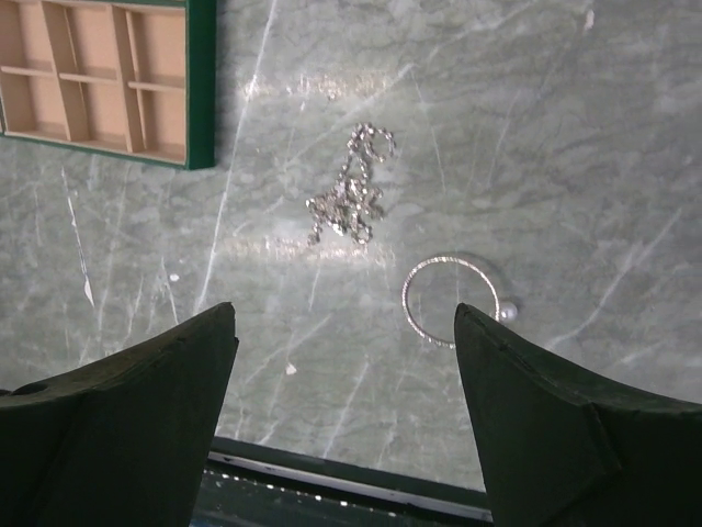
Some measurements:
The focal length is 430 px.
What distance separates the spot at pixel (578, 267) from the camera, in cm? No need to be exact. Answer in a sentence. From the lens, the spot at pixel (578, 267) is about 23 centimeters away.
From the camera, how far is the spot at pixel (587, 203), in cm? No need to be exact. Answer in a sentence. Measured from the camera, the spot at pixel (587, 203) is 22 centimeters away.
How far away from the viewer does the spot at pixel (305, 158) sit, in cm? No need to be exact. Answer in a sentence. The spot at pixel (305, 158) sits 25 centimeters from the camera.
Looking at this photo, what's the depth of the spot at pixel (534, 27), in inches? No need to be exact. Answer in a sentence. The spot at pixel (534, 27) appears at a camera distance of 8 inches.
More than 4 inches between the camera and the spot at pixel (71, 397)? no
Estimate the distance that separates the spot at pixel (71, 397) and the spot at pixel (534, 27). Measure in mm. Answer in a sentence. The estimated distance from the spot at pixel (534, 27) to the spot at pixel (71, 397) is 229 millimeters.
